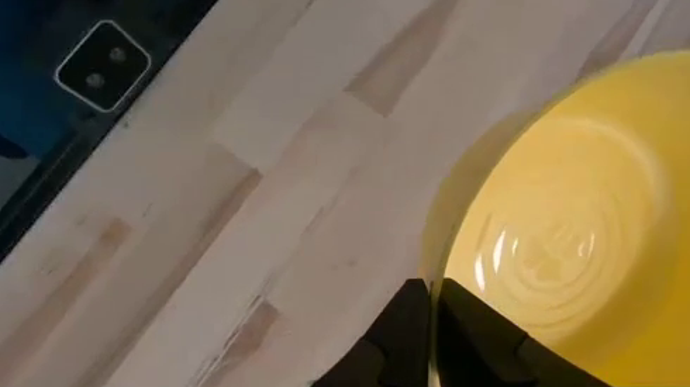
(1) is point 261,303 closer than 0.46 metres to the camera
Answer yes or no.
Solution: Yes.
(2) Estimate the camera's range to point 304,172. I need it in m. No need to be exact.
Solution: 0.27
